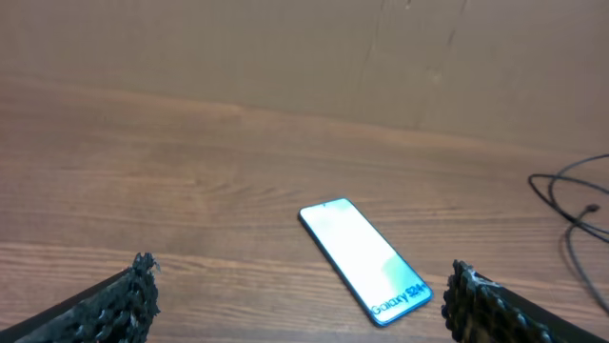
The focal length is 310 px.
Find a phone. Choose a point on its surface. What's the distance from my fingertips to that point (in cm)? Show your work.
Where the fingertips would meet: pixel (302, 281), depth ≈ 9.5 cm
Phone: pixel (390, 290), depth ≈ 30.2 cm
Ahead = object depth - fingertip depth = 30.2 - 9.5 = 20.7 cm
Right of the fingertips ≈ 8.4 cm
Down from the fingertips ≈ 8.2 cm
Total distance = sqrt(ahead^2 + right^2 + down^2) = sqrt(20.7^2 + 8.4^2 + 8.2^2) = 23.8 cm
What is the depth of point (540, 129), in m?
0.683
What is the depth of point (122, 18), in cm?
52.0
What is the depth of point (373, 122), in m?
0.651
